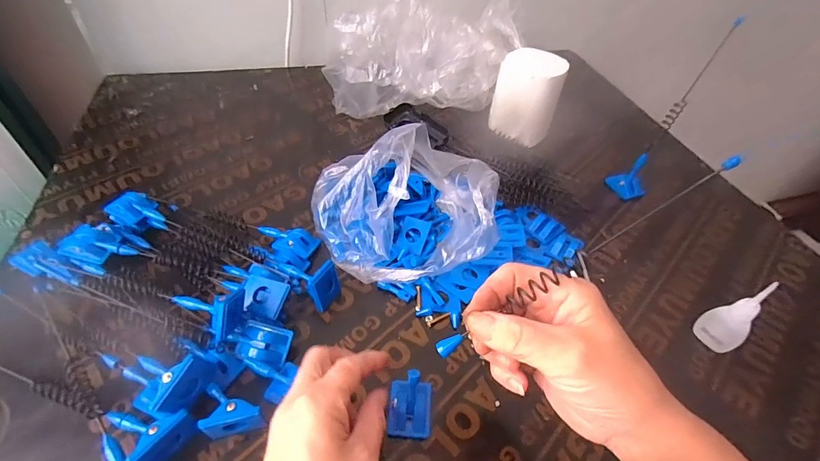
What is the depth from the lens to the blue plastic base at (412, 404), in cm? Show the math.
Opposite edges: (411, 369), (408, 438)
Physical size parallel to the image plane: about 5.8 cm
Size in the image = sqrt((411 - 408)^2 + (438 - 369)^2) = 69 px
Focal length: about 390 px
Depth = focal length * physical size / size in the image = 390 * 5.8 / 69 = 32.8 cm
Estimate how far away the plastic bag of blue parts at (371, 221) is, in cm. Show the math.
Opposite edges: (310, 202), (496, 202)
Physical size parallel to the image plane: about 20.2 cm
Size in the image = 496 - 310 = 186 px
Depth = focal length * physical size / size in the image = 390 * 20.2 / 186 = 42.4 cm
